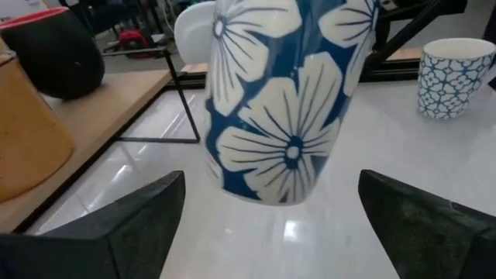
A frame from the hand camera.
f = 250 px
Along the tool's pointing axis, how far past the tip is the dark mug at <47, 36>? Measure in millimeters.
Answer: 243mm
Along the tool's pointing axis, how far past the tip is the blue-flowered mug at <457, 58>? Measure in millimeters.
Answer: 261mm
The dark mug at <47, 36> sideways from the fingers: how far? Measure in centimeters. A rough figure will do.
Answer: 27cm to the left
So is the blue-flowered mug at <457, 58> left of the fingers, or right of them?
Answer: right
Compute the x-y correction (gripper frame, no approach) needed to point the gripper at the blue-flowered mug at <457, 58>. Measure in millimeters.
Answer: 271mm to the right, 47mm up
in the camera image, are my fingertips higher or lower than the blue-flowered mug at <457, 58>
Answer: lower
